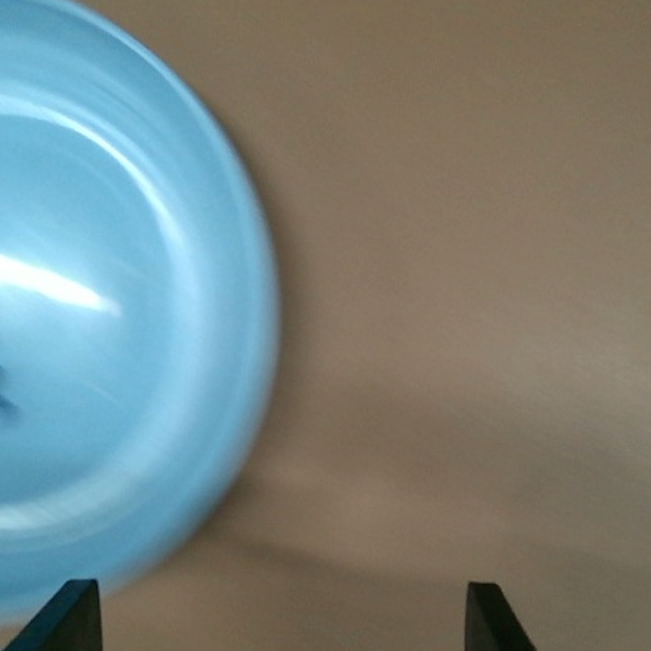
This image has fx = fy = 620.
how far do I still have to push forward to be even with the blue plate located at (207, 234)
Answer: 4.8 cm
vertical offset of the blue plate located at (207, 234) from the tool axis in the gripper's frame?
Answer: Up by 10.7 cm
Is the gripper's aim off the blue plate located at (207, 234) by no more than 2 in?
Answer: Nope
